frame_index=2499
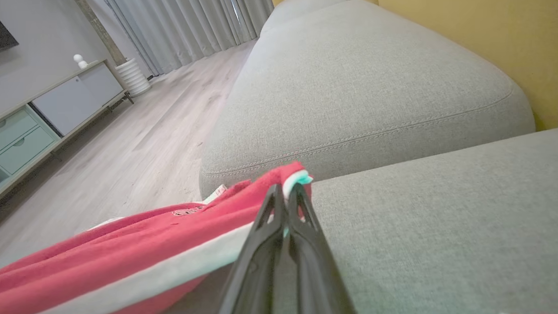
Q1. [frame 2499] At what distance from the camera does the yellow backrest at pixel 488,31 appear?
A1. 1.4 feet

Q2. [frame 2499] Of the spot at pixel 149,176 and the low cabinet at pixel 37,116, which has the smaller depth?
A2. the spot at pixel 149,176

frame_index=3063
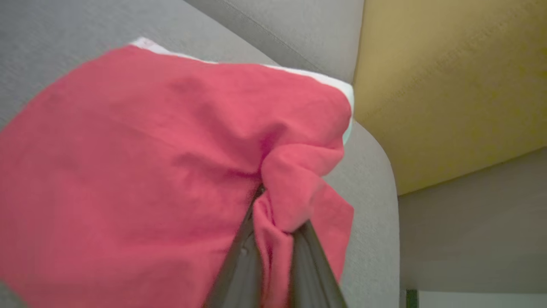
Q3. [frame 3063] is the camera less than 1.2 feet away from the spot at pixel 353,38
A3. nope

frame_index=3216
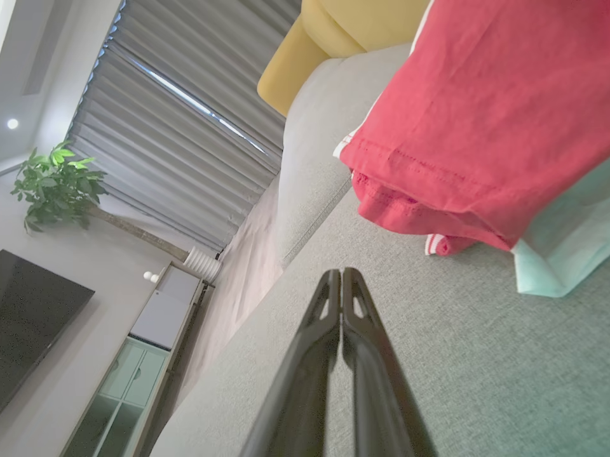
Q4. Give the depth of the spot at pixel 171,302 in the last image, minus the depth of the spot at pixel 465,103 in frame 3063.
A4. 7.8 feet

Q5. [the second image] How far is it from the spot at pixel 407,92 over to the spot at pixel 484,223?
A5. 1.1 feet

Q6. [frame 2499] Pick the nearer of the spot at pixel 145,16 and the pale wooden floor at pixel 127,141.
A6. the pale wooden floor at pixel 127,141

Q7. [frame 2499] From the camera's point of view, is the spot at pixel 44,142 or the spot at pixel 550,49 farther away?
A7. the spot at pixel 44,142

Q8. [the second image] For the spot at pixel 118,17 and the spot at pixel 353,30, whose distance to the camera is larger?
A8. the spot at pixel 353,30

